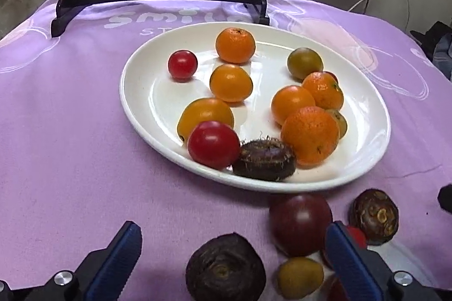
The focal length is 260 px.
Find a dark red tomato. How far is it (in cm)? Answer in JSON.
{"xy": [214, 145], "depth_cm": 15.2}
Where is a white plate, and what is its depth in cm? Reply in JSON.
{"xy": [154, 101], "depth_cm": 22.7}
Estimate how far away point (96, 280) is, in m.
0.070
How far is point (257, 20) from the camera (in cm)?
38.0
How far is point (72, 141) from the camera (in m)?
0.189
